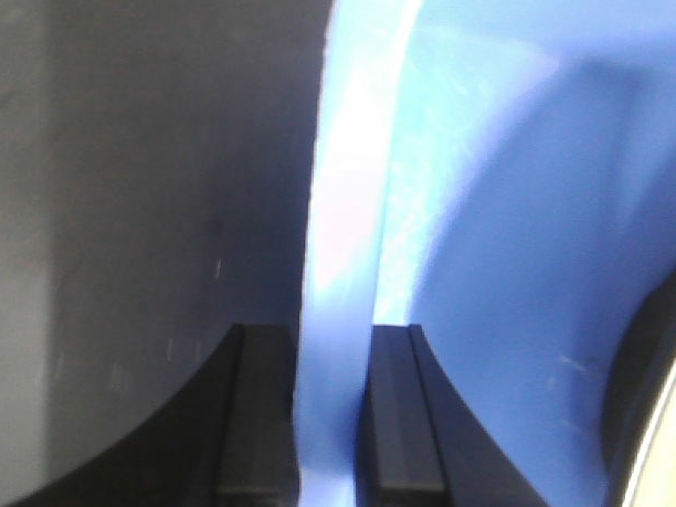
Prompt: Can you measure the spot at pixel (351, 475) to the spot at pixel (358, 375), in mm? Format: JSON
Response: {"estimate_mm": 18}

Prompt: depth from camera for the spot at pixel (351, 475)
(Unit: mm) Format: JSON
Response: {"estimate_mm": 95}

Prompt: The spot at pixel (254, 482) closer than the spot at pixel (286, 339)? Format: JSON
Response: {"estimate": true}

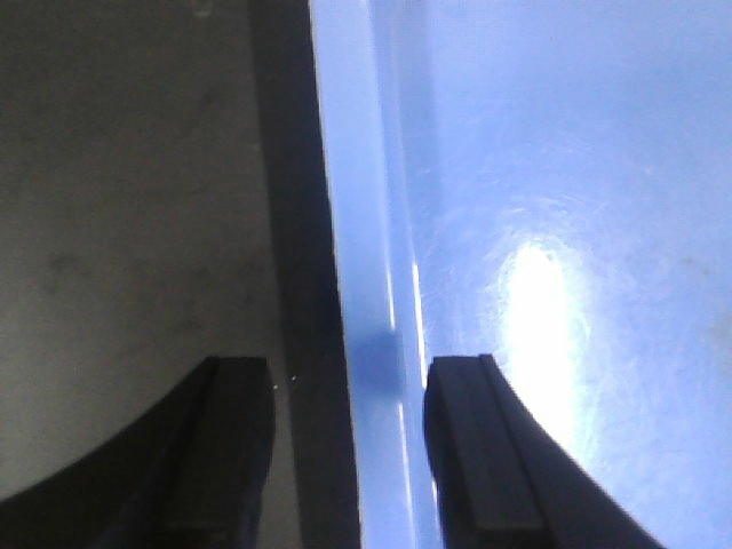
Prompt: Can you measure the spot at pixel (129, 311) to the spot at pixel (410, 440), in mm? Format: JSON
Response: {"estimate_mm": 87}

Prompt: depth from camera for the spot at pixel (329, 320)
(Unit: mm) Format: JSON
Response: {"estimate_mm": 166}

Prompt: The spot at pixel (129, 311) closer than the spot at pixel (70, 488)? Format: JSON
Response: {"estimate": false}

